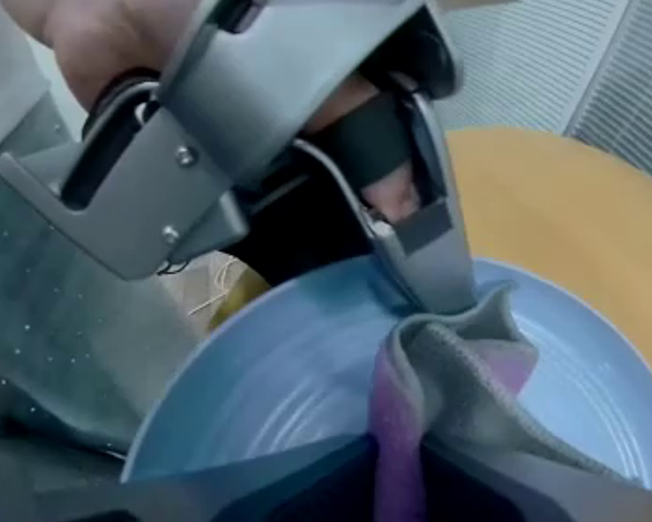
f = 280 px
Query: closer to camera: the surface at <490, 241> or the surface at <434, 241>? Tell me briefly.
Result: The surface at <434, 241> sits closer.
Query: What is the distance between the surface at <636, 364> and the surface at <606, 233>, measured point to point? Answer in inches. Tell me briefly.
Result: My estimate is 6.8 inches.
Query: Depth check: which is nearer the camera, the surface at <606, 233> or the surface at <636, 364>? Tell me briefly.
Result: That's the surface at <636, 364>.
